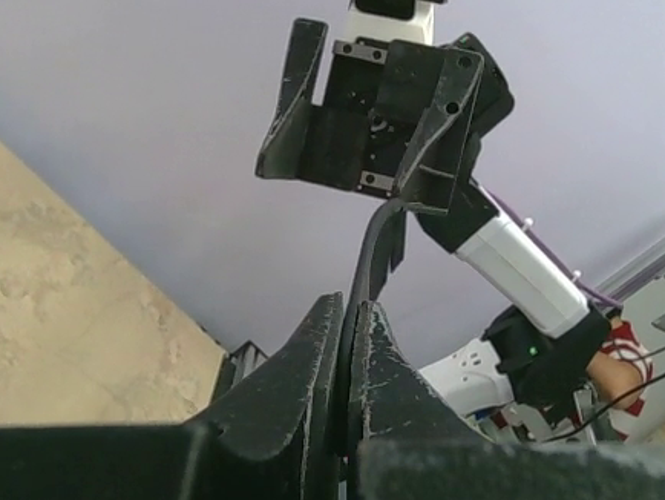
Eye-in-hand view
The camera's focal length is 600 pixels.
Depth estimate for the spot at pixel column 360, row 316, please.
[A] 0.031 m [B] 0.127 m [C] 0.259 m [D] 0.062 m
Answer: [B]
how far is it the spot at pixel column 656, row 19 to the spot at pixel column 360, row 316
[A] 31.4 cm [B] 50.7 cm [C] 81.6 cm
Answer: [C]
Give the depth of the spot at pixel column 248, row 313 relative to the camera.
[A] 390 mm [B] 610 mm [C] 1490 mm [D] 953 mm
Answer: [D]
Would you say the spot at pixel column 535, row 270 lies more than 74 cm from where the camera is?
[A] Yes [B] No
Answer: [B]
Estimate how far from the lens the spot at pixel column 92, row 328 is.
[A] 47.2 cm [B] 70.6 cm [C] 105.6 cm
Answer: [B]
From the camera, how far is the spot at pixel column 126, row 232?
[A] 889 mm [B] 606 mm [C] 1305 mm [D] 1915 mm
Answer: [A]
